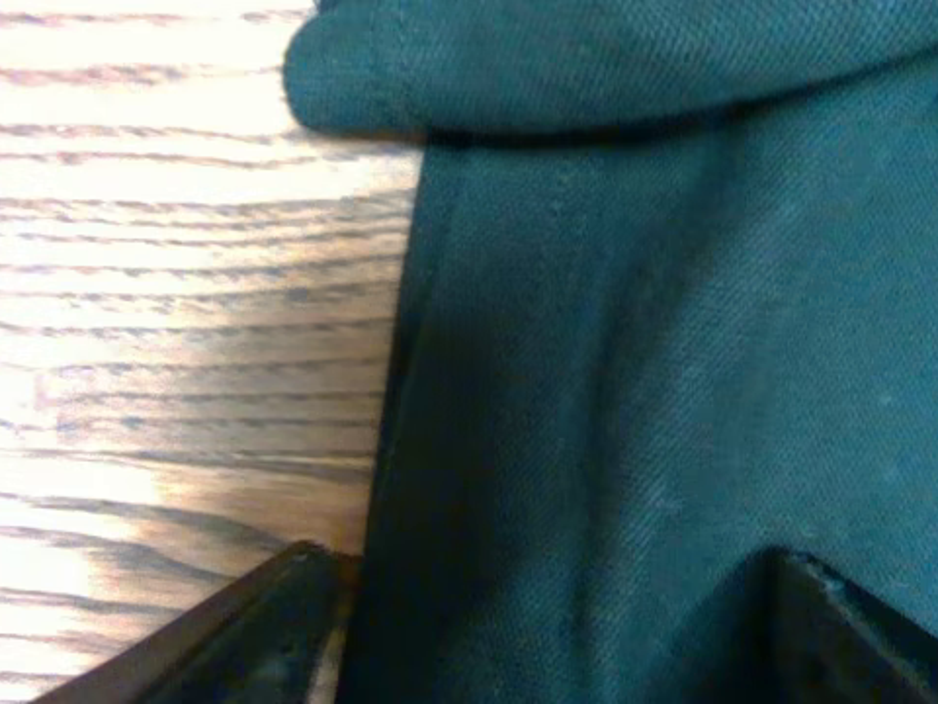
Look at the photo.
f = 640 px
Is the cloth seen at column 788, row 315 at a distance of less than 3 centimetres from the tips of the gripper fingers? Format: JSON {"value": false}
